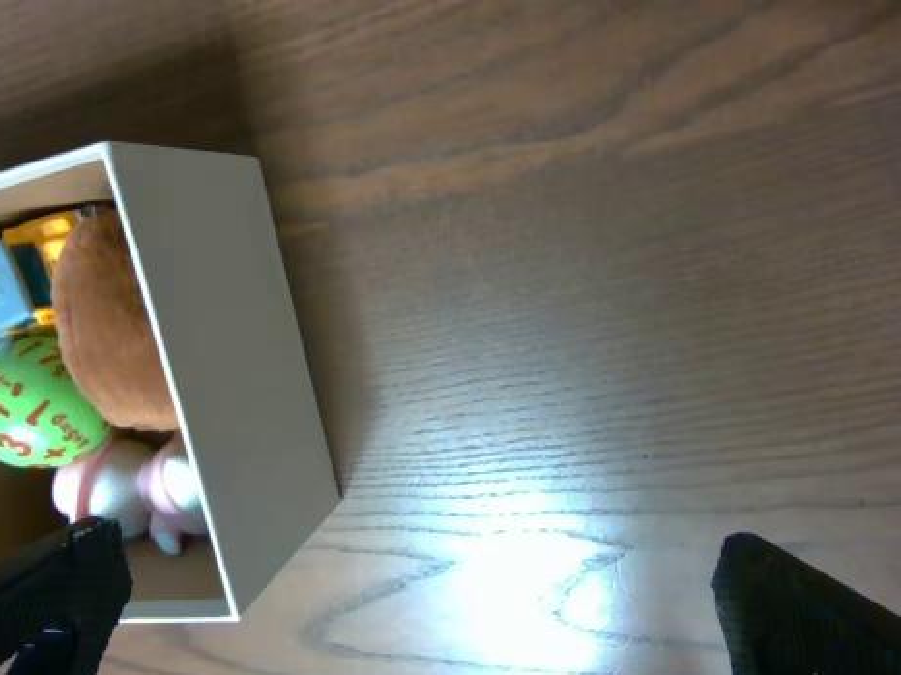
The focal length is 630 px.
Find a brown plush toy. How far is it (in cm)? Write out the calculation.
Pixel: (109, 351)
Edge pixels: (74, 229), (132, 428)
Size in the image = √((132 − 74)² + (428 − 229)²) = 207 px
Physical size ≈ 8.7 cm
Distance = focal length × physical size / size in the image = 630 × 8.7 / 207 = 26.5 cm
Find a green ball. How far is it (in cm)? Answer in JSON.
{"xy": [37, 422], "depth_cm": 29.5}
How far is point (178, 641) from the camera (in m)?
0.398
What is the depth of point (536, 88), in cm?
26.9
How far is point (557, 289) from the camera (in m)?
0.285
